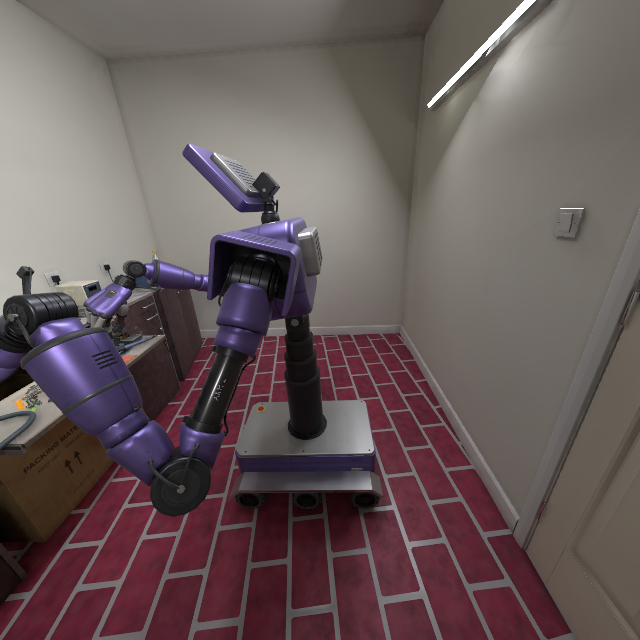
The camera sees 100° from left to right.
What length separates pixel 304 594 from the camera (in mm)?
984

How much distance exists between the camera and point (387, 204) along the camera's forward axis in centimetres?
247.3

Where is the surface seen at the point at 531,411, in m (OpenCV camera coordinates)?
(0.816, 0.353, 1.023)

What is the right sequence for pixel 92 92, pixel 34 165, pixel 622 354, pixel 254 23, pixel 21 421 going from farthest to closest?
pixel 92 92
pixel 254 23
pixel 34 165
pixel 21 421
pixel 622 354

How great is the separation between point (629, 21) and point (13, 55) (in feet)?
9.053

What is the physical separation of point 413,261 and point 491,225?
120.4cm

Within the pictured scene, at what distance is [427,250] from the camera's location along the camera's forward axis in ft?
6.832

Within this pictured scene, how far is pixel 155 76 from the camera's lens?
2165 millimetres

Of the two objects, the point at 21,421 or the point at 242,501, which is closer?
the point at 21,421

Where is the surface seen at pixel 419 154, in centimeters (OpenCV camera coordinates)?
(82.8, -137.8, 220.7)

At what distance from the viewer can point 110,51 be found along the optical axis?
6.663ft

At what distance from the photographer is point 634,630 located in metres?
0.697

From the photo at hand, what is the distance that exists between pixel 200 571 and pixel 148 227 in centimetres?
272.2

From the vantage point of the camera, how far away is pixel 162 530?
1.206 m

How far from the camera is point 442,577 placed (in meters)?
1.012

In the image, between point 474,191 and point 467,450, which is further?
point 467,450

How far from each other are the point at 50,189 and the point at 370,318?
2.711m

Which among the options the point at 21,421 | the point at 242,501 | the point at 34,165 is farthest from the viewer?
the point at 34,165

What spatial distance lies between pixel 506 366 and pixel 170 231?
2942 mm

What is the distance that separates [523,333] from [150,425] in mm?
1285

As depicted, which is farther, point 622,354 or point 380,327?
point 380,327

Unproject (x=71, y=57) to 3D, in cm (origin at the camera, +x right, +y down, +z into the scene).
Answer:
(-173.5, -183.3, 185.1)

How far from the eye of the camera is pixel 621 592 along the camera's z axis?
71.9cm
